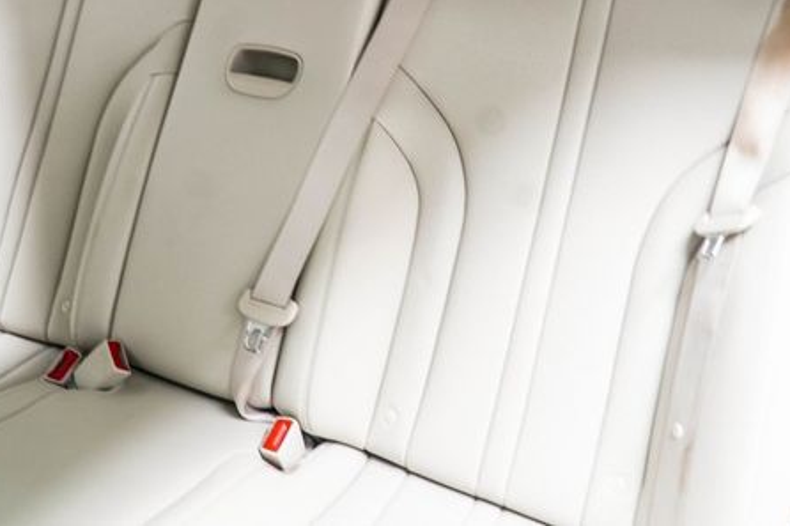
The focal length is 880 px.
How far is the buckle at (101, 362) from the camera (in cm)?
110.8
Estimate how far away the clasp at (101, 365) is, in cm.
110.8
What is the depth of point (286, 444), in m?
1.004
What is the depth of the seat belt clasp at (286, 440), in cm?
101.6
